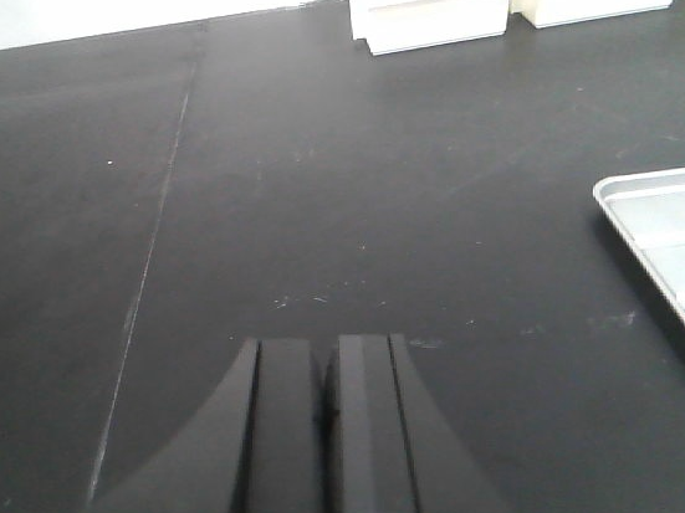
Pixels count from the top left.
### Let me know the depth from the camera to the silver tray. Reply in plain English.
The silver tray has a depth from the camera of 328 millimeters.

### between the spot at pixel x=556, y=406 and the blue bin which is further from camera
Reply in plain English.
I don't see a blue bin.

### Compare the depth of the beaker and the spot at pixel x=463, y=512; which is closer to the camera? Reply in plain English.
I can't tell, because I don't see any beaker.

